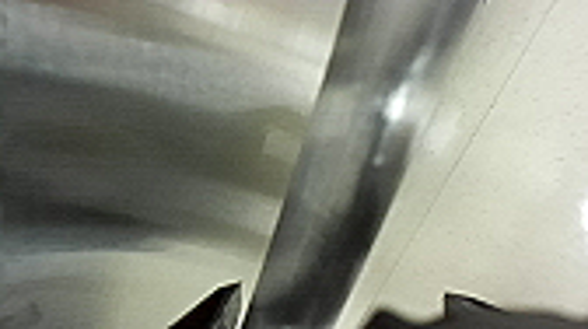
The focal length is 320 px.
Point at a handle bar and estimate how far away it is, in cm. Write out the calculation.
Position in the image: (351, 176)
Edge pixels: (307, 140), (397, 178)
Span in the image = √((397 − 307)² + (178 − 140)²) = 98 px
True span ≈ 3.7 cm
Distance from the camera = focal length × true span / span in the image = 320 × 3.7 / 98 = 12.1 cm
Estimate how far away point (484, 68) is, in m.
0.673
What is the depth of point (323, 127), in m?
0.114
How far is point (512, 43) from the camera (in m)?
0.661
